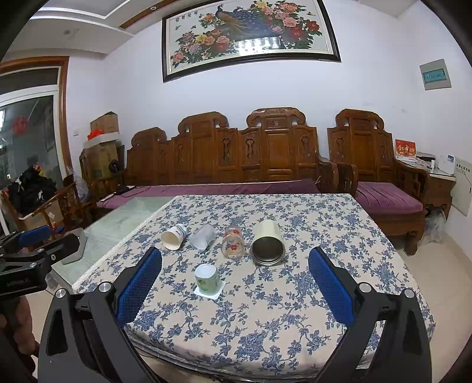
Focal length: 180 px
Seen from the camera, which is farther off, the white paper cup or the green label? I'd go with the white paper cup.
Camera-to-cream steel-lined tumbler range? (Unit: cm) I'd say 47.6cm.
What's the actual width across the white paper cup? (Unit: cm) Around 6.4cm, I'd say.
